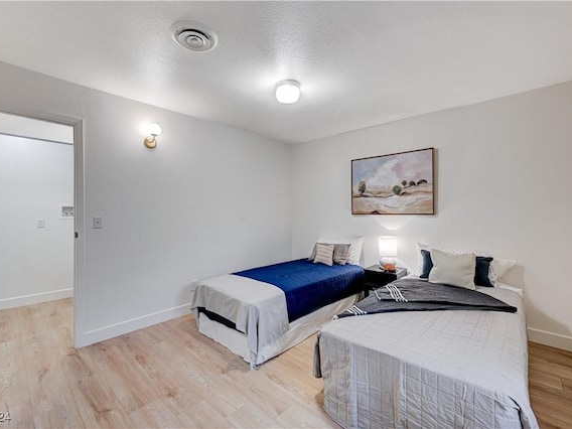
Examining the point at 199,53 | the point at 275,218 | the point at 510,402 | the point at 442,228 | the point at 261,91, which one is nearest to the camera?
the point at 510,402

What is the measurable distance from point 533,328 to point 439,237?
3.76 feet

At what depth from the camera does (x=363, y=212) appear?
3737 millimetres

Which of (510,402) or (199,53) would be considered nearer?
(510,402)

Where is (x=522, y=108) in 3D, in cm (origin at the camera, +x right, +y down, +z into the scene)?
(230, -104, 268)

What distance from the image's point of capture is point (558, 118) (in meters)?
2.52

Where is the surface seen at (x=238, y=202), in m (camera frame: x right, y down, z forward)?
(-0.69, -0.16, 3.76)

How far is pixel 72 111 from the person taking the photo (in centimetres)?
233

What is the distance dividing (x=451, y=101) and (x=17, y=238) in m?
5.52

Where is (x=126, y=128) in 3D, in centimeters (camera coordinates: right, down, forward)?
(-166, -89, 268)

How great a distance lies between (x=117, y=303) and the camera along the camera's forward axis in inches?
102

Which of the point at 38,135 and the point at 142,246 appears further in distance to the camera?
the point at 38,135

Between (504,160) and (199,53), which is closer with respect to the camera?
(199,53)

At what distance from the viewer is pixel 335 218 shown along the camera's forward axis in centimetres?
406

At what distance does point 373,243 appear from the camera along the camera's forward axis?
369 centimetres

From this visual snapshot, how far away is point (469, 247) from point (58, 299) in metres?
5.39

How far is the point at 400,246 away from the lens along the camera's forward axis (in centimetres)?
345

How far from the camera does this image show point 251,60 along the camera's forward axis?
202 centimetres

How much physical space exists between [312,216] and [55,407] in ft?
11.6

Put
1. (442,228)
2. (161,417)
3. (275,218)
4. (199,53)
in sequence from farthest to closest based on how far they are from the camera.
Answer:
1. (275,218)
2. (442,228)
3. (199,53)
4. (161,417)

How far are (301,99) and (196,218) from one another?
1859 mm

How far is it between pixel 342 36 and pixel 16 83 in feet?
8.45

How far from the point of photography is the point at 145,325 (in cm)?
279
